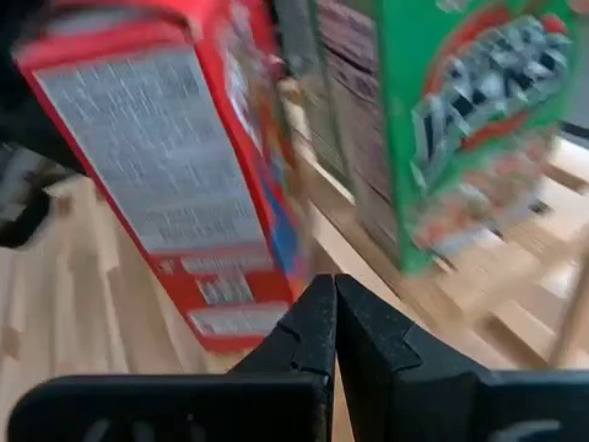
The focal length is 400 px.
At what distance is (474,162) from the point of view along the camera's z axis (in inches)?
5.55

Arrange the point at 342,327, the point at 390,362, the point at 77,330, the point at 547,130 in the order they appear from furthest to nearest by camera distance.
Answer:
the point at 77,330 → the point at 547,130 → the point at 342,327 → the point at 390,362

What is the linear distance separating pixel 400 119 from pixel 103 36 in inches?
3.14

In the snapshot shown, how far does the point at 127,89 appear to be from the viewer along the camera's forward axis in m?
0.086

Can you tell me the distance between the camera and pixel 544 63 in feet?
0.412

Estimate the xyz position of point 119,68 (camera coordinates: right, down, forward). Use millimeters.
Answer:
(-36, -32, 83)

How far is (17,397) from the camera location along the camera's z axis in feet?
0.571

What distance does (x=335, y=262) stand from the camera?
0.604 feet

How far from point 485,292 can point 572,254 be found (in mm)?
48

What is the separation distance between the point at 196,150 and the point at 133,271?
0.470 ft

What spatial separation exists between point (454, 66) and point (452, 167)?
0.037 m

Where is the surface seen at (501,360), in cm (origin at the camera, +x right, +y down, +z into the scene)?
(15.6, 10.5, 29.5)

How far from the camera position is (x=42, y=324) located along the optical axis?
0.204m

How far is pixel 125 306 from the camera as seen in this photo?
0.650 ft

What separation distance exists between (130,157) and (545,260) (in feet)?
0.522

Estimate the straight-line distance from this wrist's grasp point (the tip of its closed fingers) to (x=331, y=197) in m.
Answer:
0.113

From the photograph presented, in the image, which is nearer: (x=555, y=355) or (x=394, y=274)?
(x=394, y=274)

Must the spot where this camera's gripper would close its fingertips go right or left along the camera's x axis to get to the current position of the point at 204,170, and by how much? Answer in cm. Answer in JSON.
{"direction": "left", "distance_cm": 3.4}

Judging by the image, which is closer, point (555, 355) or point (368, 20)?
point (368, 20)

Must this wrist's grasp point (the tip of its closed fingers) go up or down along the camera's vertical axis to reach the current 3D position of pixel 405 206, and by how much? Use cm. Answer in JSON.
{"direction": "up", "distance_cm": 2.4}

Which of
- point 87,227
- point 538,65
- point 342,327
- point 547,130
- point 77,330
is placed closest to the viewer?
point 342,327

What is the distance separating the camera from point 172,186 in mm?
102

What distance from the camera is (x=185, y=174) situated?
99 mm

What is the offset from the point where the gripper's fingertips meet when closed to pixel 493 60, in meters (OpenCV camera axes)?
(0.048, -0.067, 0.009)

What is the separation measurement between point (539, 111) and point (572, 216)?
0.059 m

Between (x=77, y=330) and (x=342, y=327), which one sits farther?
(x=77, y=330)

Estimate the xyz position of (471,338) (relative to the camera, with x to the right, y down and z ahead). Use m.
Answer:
(0.141, 0.093, 0.314)
